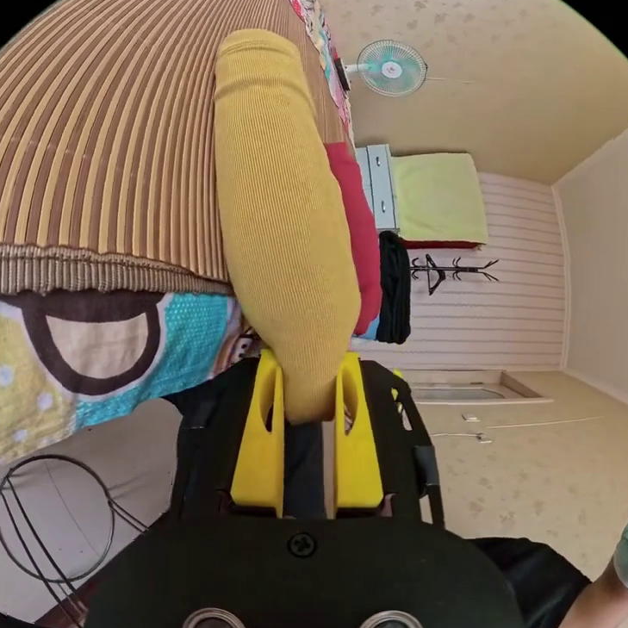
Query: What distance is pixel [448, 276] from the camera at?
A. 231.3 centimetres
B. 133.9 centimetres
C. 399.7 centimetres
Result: A
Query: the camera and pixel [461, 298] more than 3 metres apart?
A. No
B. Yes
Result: A
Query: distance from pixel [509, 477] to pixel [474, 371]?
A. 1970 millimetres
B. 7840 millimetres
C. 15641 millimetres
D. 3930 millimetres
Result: A
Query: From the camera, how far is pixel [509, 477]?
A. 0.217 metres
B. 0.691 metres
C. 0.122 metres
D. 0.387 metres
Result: B
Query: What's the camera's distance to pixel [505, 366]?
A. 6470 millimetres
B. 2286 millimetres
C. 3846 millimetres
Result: B
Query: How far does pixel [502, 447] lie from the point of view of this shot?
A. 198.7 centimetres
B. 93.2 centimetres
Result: B
